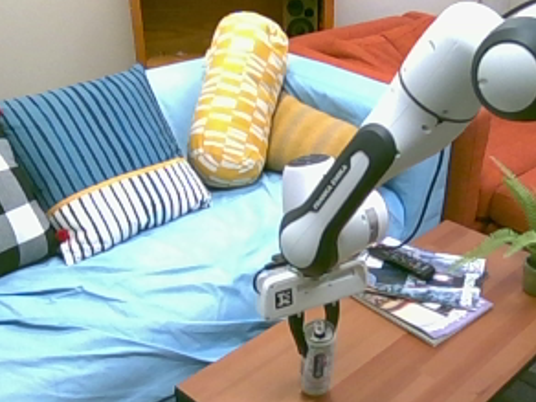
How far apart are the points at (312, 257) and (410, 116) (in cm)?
23.4
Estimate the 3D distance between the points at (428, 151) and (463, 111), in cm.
6.8
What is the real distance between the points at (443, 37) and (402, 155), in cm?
14.3
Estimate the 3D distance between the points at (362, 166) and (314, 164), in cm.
18.1
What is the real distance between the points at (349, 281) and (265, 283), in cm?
15.4
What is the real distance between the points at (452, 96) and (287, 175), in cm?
32.4
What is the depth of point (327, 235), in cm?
97.6
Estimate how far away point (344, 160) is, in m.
0.925
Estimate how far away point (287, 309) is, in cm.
118.7
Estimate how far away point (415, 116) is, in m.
0.875
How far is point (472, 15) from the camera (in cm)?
81.0
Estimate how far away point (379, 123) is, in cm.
89.7
